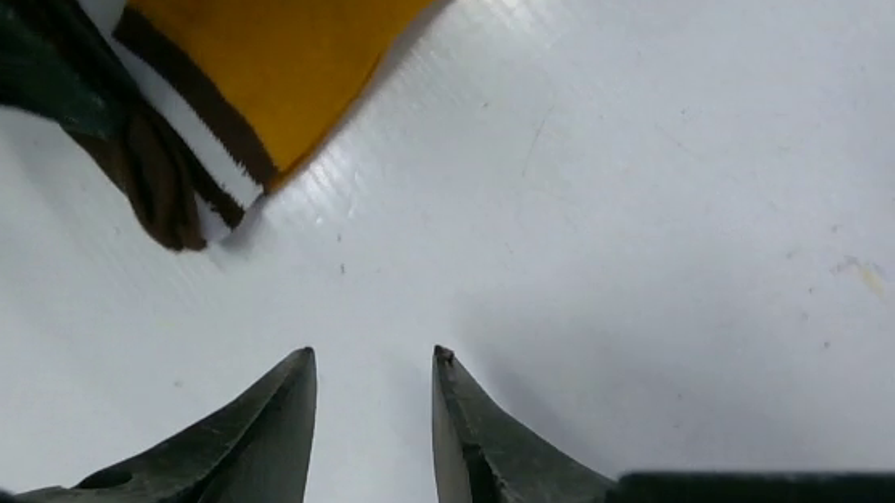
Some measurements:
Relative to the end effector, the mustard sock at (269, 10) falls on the left.
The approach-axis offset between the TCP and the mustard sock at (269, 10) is 11 cm.
